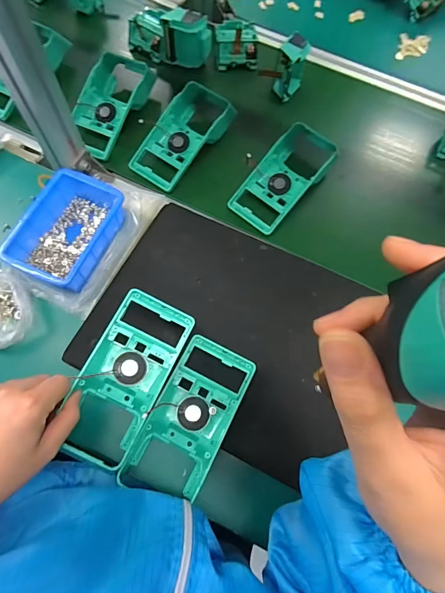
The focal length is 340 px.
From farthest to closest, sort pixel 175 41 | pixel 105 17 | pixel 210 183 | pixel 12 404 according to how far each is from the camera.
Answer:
pixel 105 17, pixel 175 41, pixel 210 183, pixel 12 404

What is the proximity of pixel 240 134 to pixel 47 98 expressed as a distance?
0.29 meters

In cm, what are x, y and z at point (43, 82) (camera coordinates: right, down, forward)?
(-20.2, -24.1, 37.7)

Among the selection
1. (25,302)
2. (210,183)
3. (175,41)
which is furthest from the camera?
(175,41)

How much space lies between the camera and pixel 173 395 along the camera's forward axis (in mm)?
371

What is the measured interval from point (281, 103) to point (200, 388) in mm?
515

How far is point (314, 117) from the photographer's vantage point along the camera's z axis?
55.7 cm

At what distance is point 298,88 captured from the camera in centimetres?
60.2

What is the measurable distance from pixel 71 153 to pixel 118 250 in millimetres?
147

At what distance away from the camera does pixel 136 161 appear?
518mm

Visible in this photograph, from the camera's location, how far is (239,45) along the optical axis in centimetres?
59.8

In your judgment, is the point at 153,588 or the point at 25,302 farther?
the point at 25,302

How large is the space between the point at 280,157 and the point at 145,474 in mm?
489

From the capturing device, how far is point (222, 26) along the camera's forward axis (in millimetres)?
601

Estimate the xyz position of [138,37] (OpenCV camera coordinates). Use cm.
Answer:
(-15.0, -46.5, 60.2)

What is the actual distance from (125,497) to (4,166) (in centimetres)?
48.4

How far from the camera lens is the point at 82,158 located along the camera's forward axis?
0.48 m

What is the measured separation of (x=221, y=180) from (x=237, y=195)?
0.172 ft

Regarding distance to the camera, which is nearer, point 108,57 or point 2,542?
point 2,542

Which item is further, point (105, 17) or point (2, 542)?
point (105, 17)

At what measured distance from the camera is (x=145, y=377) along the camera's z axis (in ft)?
1.20

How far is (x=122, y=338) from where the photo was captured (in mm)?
364

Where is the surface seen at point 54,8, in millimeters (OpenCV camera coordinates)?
(-330, -569, 661)
